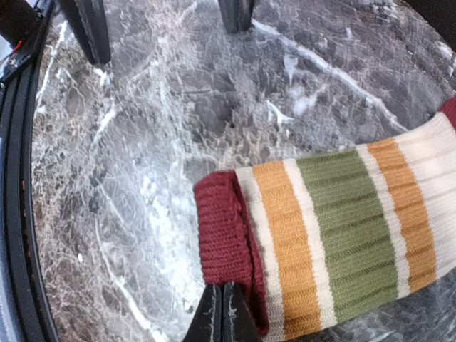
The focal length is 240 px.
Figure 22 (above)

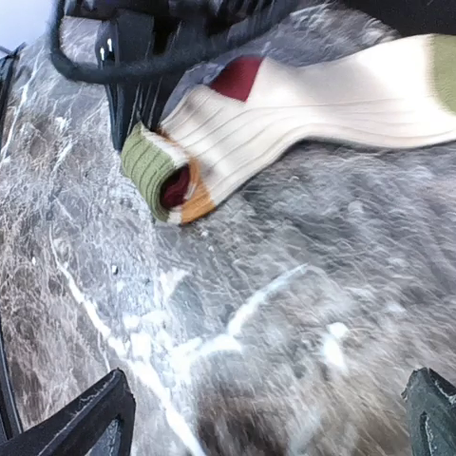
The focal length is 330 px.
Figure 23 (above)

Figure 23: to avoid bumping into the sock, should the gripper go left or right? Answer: Left
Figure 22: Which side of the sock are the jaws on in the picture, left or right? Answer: Left
